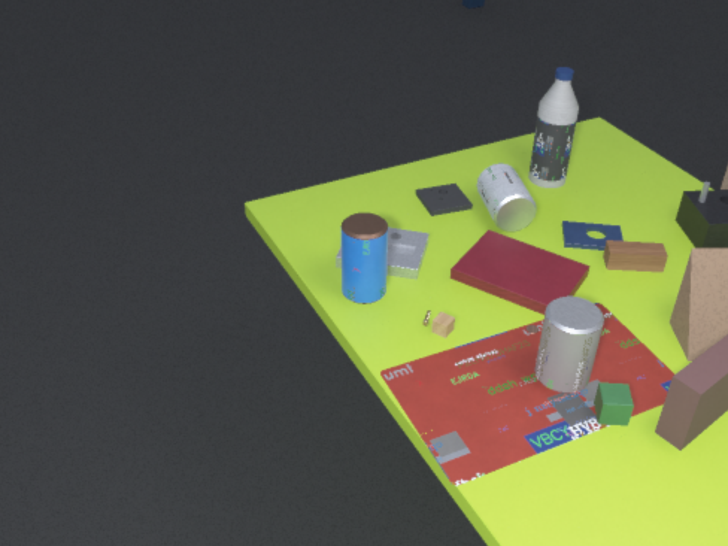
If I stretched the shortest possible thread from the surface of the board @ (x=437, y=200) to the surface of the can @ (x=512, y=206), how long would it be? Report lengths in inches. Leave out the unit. 0.7
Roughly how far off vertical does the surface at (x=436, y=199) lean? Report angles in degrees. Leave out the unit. 88
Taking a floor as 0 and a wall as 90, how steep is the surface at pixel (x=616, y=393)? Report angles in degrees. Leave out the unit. 0
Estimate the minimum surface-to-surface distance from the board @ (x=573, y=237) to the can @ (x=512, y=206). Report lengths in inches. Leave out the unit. 2.1
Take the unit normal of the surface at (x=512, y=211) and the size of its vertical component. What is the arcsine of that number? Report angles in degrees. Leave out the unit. 0
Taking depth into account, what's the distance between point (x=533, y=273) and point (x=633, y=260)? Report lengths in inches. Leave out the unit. 6.7
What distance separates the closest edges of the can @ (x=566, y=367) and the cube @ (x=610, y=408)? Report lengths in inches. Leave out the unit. 0.9
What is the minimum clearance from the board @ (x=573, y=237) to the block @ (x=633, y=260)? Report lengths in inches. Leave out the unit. 0.6
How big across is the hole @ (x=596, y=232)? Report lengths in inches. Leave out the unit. 1.3
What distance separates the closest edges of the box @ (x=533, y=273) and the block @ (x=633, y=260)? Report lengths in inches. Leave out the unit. 1.5
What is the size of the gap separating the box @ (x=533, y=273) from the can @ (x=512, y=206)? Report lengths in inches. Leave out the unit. 0.8
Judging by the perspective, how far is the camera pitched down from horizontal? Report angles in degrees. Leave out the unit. 37
